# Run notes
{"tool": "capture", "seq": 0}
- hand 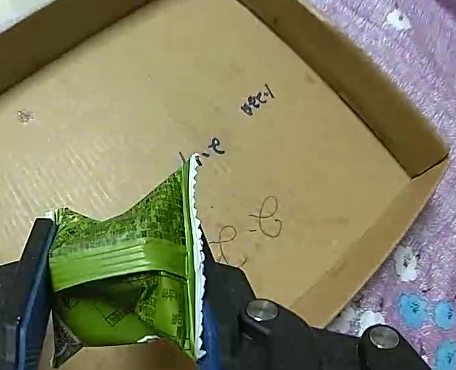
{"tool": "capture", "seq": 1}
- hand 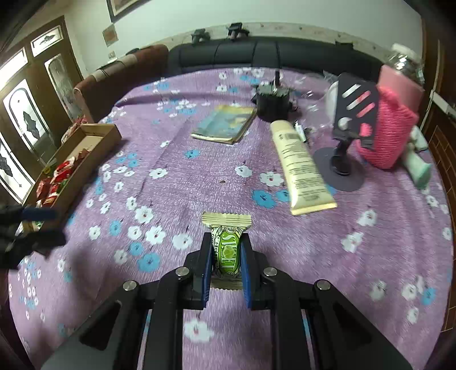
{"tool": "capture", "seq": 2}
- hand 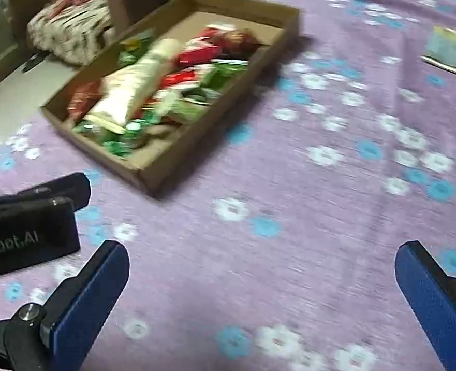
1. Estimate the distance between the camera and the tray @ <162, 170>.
27.2 cm
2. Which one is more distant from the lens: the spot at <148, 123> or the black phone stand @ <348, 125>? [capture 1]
the spot at <148, 123>
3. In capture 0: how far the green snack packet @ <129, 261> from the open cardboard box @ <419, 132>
17.2 cm
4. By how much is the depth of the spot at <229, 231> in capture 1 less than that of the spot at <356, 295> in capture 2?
9.0 cm
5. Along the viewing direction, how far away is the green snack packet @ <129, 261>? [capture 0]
9.5 cm
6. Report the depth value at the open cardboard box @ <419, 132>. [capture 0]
20.4 cm
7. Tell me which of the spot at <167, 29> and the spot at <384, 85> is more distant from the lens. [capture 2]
the spot at <167, 29>
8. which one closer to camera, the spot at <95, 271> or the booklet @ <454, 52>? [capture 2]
the spot at <95, 271>
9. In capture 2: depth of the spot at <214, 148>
29.8 cm
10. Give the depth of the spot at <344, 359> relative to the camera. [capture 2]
17.3 cm
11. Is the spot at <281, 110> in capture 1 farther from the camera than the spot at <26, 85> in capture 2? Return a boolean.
false
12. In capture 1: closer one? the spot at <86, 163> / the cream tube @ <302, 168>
the cream tube @ <302, 168>
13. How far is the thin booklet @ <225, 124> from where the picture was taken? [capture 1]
27.8 cm
